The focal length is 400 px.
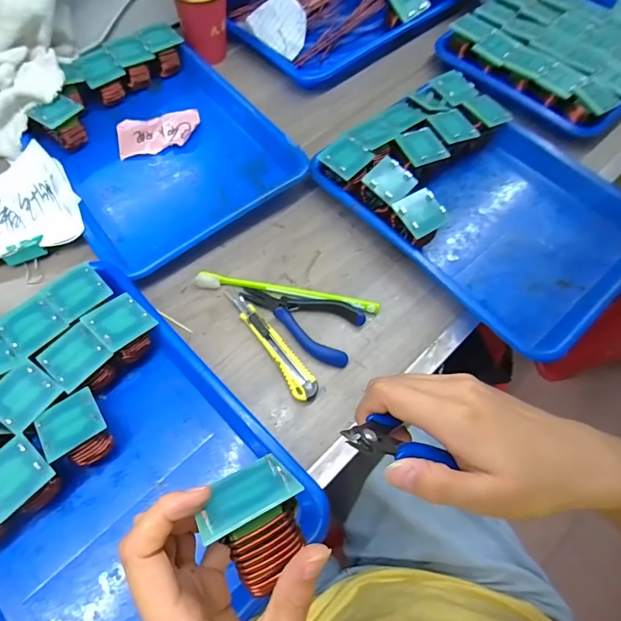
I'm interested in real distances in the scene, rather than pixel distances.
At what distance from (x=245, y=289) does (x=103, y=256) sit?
14.7 centimetres

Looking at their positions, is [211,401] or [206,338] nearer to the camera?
[211,401]

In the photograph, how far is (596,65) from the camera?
0.60 meters

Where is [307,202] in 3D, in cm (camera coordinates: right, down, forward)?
(-0.6, -12.6, 49.1)

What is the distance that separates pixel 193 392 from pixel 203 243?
0.570 feet

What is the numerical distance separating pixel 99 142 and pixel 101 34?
0.16m

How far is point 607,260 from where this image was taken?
0.49m

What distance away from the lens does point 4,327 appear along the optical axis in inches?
13.05

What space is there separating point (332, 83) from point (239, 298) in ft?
1.24

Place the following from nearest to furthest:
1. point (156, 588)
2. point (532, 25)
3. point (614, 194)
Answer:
1. point (156, 588)
2. point (614, 194)
3. point (532, 25)

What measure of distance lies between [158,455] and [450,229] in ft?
1.28

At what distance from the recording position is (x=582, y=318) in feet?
1.35

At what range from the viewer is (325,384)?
0.38m

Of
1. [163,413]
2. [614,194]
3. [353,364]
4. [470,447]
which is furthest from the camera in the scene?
[614,194]

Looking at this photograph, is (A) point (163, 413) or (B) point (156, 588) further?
(A) point (163, 413)

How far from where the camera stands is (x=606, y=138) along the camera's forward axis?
644 millimetres

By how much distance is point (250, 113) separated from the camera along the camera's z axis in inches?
20.49

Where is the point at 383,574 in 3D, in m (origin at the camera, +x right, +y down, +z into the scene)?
(0.070, 0.258, 0.382)

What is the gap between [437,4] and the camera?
2.181ft

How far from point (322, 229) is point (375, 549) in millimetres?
362

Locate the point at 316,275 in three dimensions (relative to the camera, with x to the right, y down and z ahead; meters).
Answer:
(0.005, -0.036, 0.442)

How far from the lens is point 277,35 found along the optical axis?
1.910ft

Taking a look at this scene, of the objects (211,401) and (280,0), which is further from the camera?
(280,0)
